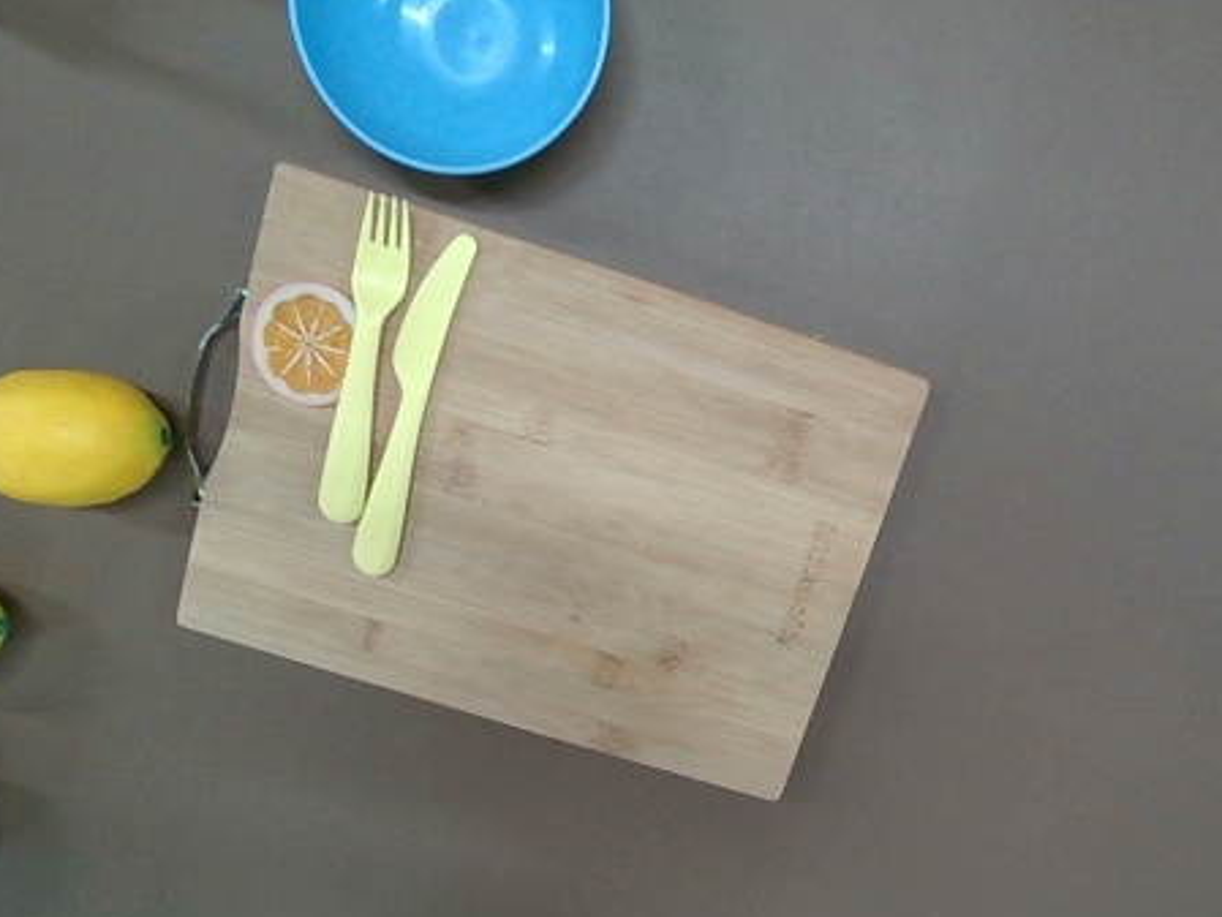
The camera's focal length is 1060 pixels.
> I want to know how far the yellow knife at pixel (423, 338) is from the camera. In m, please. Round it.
0.50 m
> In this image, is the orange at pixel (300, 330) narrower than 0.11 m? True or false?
true
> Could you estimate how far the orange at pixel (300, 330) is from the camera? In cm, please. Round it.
50 cm
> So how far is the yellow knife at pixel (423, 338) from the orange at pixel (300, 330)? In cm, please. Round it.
6 cm
